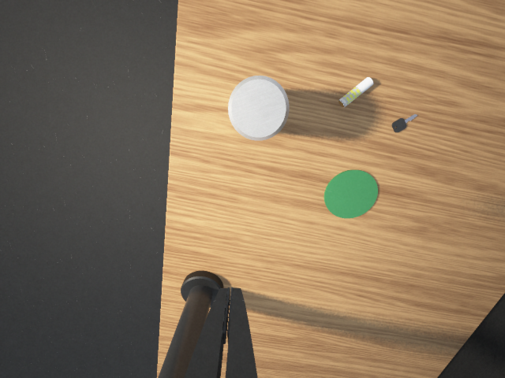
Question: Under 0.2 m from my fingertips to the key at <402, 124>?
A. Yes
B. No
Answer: B. No

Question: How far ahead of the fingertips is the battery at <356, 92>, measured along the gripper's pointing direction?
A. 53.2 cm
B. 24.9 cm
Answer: B. 24.9 cm

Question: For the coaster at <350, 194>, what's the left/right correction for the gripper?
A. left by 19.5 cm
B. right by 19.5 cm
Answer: B. right by 19.5 cm

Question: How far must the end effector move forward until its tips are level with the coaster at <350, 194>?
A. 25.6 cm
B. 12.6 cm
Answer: A. 25.6 cm

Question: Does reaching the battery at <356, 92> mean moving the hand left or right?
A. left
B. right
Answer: B. right

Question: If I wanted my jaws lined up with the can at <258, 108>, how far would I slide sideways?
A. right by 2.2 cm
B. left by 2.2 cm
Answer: A. right by 2.2 cm

